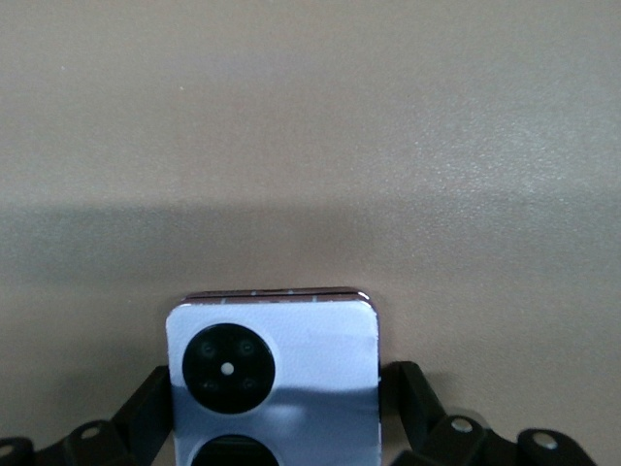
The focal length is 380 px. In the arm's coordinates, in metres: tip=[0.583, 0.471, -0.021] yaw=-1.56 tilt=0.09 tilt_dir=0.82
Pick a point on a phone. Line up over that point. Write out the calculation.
Phone: pixel (274, 383)
Going straight down, the gripper lands at: (288, 371)
Offset right in the image ~ 0.000 m
Offset up in the image ~ 0.010 m, ignoring height (the point only appears below the landing spot because of the viewpoint)
Image right, in the arm's axes = (cos(yaw), sin(yaw)) = (cos(-1.56), sin(-1.56)) = (0.011, -1.000)
Image up, in the arm's axes = (-sin(yaw), cos(yaw)) = (1.000, 0.011)
Move = offset right * image right + offset up * image up = 0.000 * (0.011, -1.000) + 0.010 * (1.000, 0.011) = (0.010, 0.000) m
New position = tip + move = (0.583, 0.471) + (0.010, 0.000) = (0.593, 0.471) m
Length of the move = sqrt(0.010**2 + 0.000**2) = 0.010 m
Already lined up (within 0.02 m)? 0.010 < 0.02, so yes
